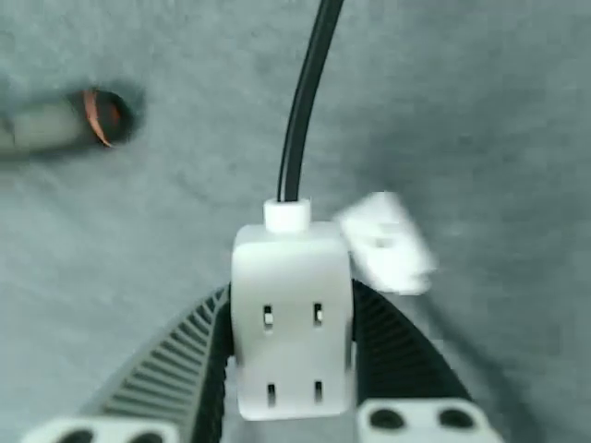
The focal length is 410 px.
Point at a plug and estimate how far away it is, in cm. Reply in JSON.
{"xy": [292, 293], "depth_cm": 10.7}
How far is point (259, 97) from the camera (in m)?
0.244
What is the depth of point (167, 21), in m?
0.244
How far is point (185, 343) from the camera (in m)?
0.098
